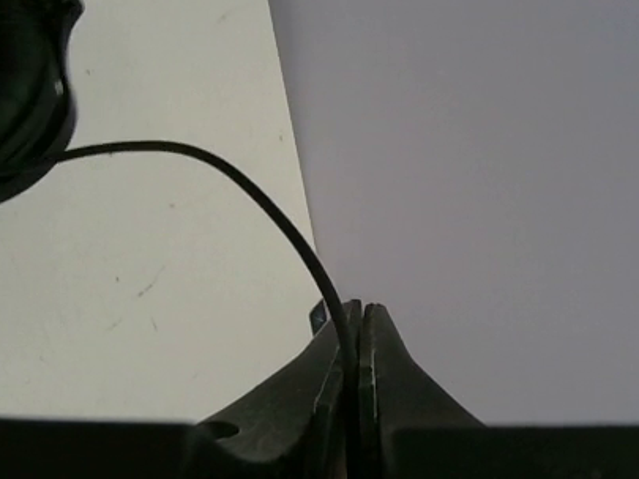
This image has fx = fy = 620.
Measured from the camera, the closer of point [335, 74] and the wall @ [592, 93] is the wall @ [592, 93].
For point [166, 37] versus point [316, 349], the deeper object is point [166, 37].
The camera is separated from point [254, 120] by 585 mm.
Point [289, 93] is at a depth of 633 mm.
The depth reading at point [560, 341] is 613 mm.
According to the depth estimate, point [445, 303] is 665 mm from the camera.
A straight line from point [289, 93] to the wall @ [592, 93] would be 295 mm long.
